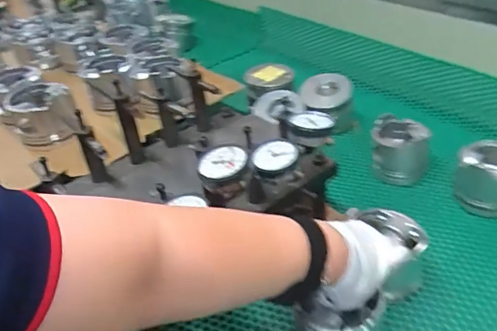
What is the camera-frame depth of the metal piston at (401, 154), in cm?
77.6
